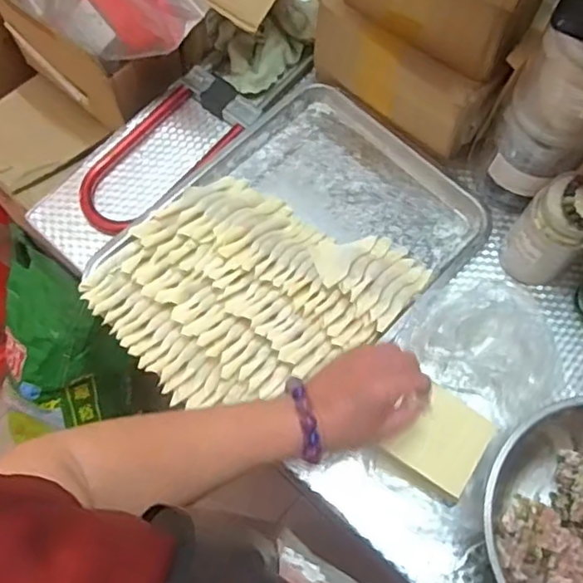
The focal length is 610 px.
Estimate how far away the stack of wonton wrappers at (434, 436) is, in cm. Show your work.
Edge pixels: (382, 443), (459, 498)
Physical size: about 9.4 cm
Size in the image = sqrt((459 - 382)^2 + (498 - 443)^2) = 95 px
Distance = focal length * physical size / size in the image = 610 * 9.4 / 95 = 60.4 cm
